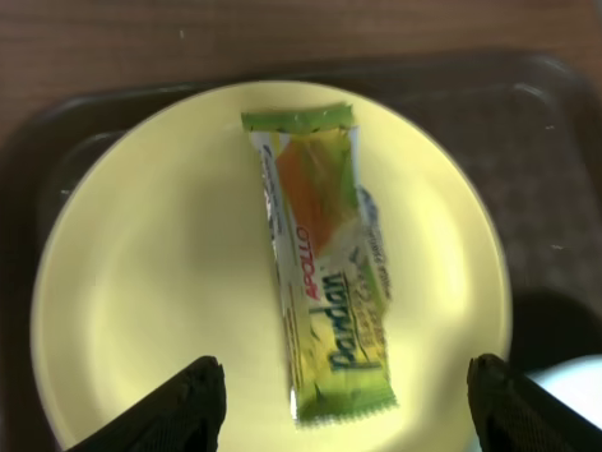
Please tell me the depth of the smooth round yellow plate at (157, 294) as seen from the camera. Report lengths in centimetres.
=> 17.2cm or so.
How much should the claw move across and up or down to aim at the glossy snack wrapper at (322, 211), in centimetres?
=> You'd go 0.9cm to the left and 0.1cm up.
How much lateral travel brings the tool tip in line with the smooth round yellow plate, in centimetres?
=> Around 7.7cm to the left.
how far till the fingertips are even with the glossy snack wrapper
Report lengths in centimetres.
=> Approximately 9.4cm.
